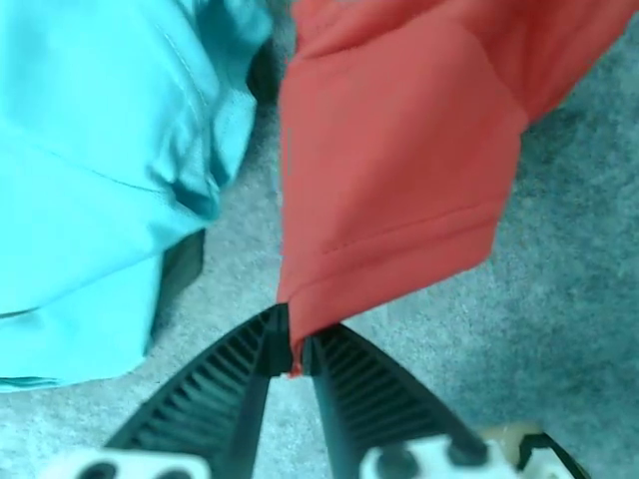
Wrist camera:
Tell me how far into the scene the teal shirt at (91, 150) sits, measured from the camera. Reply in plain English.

The teal shirt at (91, 150) lies at roughly 6 in from the camera.

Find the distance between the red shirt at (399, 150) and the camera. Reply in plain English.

The distance from the camera to the red shirt at (399, 150) is 5 in.

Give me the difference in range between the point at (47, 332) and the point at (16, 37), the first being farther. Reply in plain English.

The range offset of the point at (47, 332) beyond the point at (16, 37) is 3 in.

